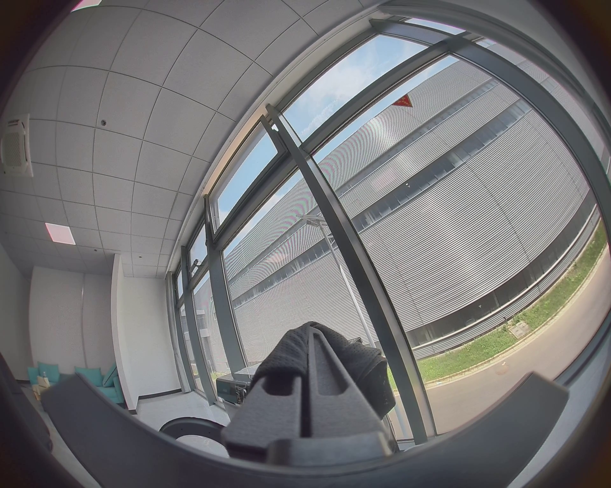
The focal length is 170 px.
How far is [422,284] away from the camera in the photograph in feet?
1.855

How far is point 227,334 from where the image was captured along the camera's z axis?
4.823 feet

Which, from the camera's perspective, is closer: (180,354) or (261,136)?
(261,136)

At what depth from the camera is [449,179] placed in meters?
0.511

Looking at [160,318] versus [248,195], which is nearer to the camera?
[248,195]

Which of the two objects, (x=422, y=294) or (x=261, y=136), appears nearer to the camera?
(x=422, y=294)

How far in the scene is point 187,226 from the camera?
8.005 feet

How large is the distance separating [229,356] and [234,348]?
0.112m

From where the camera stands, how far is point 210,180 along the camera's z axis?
73.65 inches

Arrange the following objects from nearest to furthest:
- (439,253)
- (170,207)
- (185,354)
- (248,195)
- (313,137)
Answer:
1. (439,253)
2. (313,137)
3. (248,195)
4. (170,207)
5. (185,354)

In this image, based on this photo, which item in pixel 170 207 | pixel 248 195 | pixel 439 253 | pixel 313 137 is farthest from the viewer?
pixel 170 207

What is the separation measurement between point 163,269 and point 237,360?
3443 mm

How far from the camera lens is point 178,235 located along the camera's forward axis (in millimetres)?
2539

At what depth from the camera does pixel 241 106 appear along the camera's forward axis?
1.290 m

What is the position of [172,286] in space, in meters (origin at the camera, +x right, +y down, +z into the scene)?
(-3.382, 1.130, 3.472)

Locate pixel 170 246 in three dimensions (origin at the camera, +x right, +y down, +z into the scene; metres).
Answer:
(-2.675, 0.080, 2.743)

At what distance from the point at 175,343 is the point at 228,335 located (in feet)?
10.205

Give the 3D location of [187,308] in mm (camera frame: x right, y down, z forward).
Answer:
(-2209, 1241, 2599)

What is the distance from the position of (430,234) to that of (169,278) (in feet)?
16.504

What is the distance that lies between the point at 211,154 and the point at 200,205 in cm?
86.2

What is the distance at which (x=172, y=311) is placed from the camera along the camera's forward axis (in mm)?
3200

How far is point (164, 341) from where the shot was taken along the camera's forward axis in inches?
112.83

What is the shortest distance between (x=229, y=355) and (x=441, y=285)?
6.025ft
